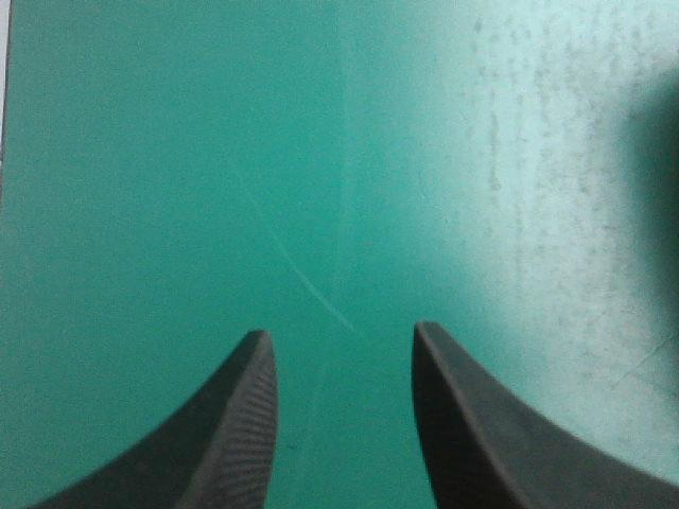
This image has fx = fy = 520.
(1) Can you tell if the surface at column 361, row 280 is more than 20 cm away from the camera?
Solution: Yes
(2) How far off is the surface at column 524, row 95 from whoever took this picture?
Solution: 23.8 cm
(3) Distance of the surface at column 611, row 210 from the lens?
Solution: 22.5 cm
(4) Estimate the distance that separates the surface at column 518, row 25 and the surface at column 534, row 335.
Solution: 13.9 cm
